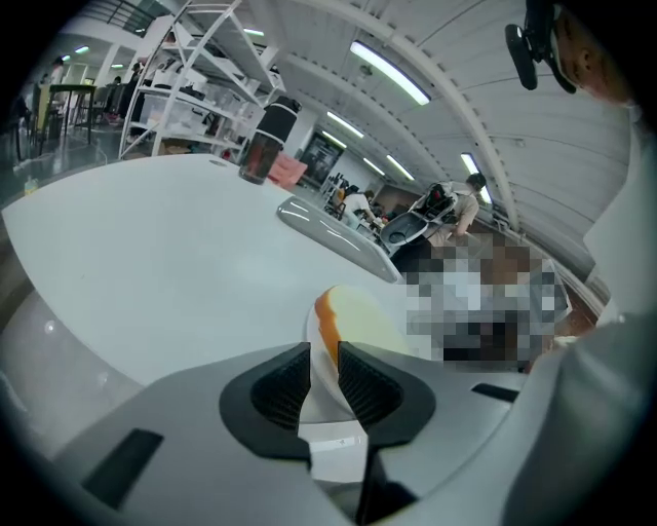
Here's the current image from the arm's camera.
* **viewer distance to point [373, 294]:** 11.4 inches
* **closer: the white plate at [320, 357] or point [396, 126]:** the white plate at [320, 357]
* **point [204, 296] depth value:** 4.4 inches
